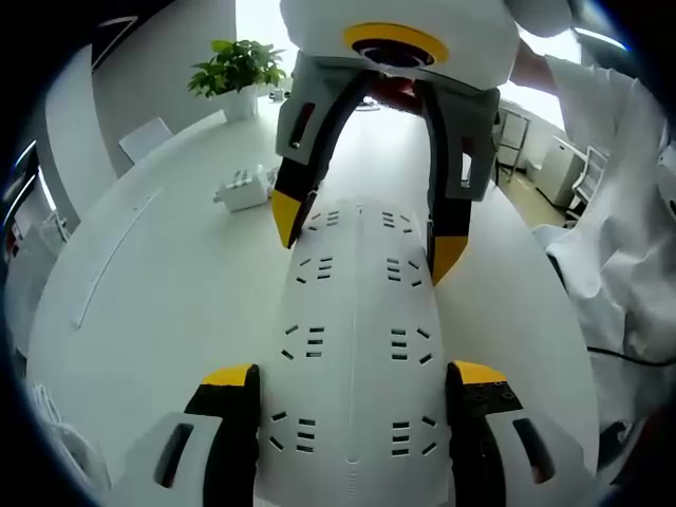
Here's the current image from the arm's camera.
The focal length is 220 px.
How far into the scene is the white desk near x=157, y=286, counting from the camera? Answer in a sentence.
Its depth is about 0.156 m.
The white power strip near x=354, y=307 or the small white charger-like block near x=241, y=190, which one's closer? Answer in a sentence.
The white power strip sits closer.
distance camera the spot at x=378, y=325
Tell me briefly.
About 0.104 m.
